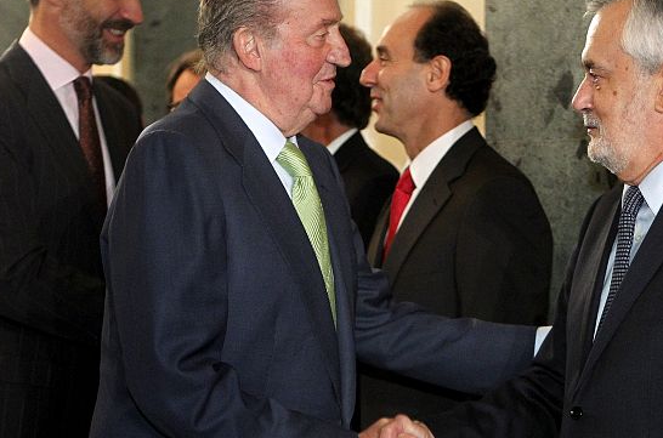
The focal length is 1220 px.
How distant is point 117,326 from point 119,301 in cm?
7

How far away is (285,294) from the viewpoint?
2.32 meters

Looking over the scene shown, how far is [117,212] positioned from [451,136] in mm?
1632

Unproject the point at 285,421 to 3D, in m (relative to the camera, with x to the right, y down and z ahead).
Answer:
(-0.08, 0.37, 2.26)

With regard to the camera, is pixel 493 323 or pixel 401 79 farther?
pixel 401 79

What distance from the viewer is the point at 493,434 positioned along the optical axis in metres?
2.79

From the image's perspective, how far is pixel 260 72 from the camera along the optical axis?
8.17 feet

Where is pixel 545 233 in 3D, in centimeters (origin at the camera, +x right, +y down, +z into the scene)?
(61, 4, 346)

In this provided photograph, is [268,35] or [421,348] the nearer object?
[268,35]

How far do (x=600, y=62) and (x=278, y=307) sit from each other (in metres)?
0.82

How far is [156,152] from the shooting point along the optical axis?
2.28 meters

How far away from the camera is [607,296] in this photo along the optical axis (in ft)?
7.89

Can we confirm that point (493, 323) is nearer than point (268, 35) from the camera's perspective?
No

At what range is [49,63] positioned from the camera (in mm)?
3449

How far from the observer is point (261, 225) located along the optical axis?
2.32 meters

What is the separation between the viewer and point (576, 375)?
2423 mm

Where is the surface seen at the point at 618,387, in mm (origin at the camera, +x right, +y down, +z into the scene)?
(531, 312, 2244)

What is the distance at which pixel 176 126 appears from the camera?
234 cm

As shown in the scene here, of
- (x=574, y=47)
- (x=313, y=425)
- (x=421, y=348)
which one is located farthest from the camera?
(x=574, y=47)

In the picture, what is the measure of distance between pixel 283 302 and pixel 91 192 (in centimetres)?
119

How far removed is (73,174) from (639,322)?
1674 mm

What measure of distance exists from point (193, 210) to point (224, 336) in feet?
0.81

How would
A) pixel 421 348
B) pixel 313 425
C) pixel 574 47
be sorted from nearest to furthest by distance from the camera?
1. pixel 313 425
2. pixel 421 348
3. pixel 574 47
